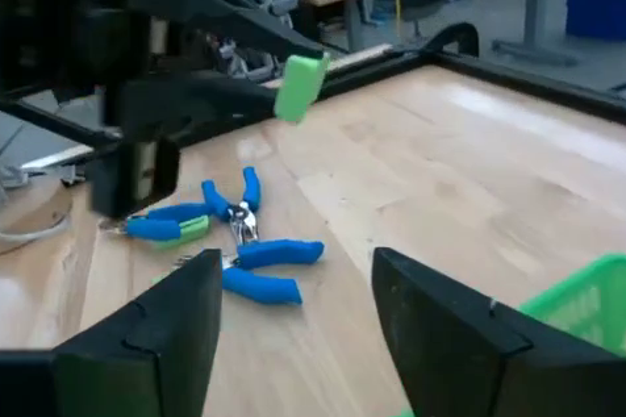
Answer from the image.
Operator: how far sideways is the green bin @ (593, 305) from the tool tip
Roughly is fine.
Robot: Right 6 in
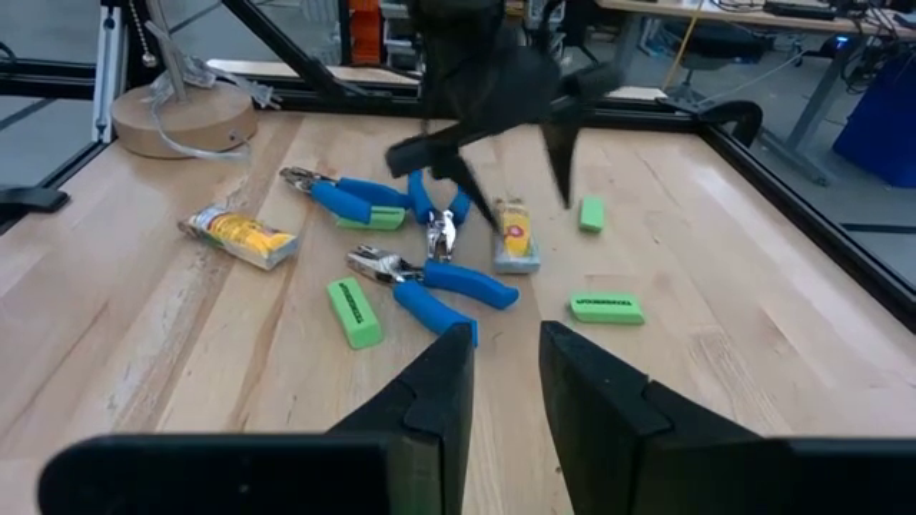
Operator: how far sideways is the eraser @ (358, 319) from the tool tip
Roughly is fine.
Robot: Left 3 in
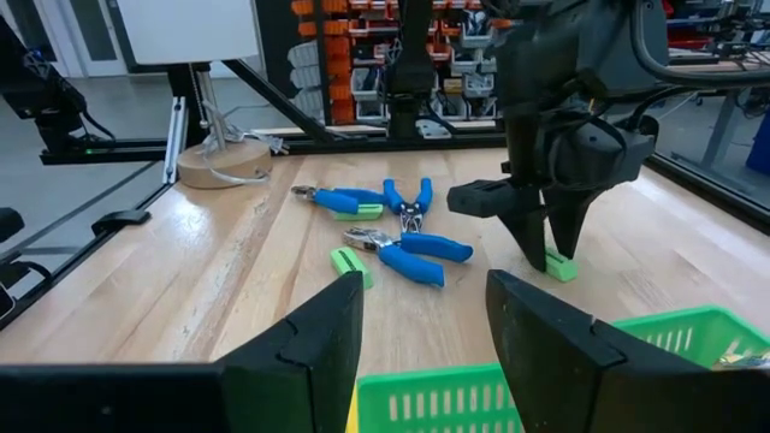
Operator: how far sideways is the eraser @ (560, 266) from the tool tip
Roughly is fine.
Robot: Right 6 in
